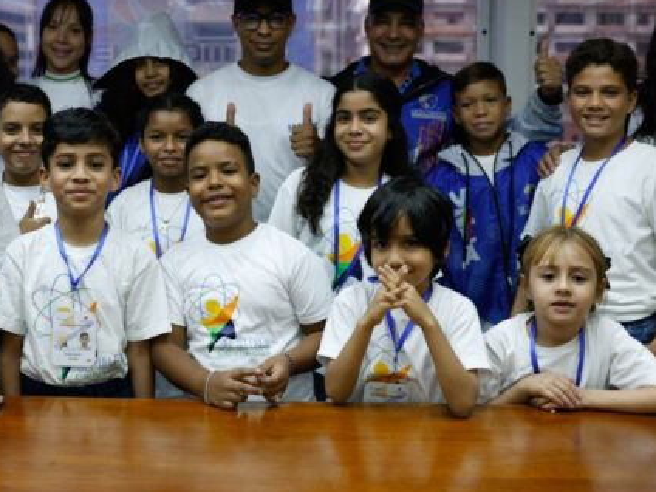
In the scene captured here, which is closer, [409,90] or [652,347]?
[652,347]

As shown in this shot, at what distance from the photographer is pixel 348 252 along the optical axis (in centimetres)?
261

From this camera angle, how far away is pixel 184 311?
231 centimetres

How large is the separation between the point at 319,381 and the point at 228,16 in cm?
265

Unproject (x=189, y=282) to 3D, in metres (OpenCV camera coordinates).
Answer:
(-0.37, 0.10, 2.33)

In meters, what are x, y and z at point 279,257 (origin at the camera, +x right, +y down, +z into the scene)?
(-0.13, 0.03, 2.37)

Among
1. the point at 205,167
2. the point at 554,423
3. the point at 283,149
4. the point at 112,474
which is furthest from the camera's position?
the point at 283,149

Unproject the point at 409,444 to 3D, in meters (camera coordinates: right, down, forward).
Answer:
(0.15, 0.38, 1.75)

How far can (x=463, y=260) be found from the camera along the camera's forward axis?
2.99m

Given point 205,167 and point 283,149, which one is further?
point 283,149

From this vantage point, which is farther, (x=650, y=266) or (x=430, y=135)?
(x=430, y=135)

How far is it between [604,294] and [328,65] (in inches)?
105

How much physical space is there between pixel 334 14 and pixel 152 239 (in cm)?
245

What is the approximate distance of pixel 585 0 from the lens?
4.81 m

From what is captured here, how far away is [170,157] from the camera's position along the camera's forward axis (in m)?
2.75

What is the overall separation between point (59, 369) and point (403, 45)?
189 cm

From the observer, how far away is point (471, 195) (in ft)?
9.83

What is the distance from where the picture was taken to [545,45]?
3590mm

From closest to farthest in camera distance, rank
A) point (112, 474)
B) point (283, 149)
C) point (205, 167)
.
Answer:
point (112, 474) → point (205, 167) → point (283, 149)

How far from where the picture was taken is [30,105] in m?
2.77

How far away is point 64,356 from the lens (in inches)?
84.5

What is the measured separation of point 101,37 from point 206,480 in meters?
3.66

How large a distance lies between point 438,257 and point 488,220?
800 millimetres
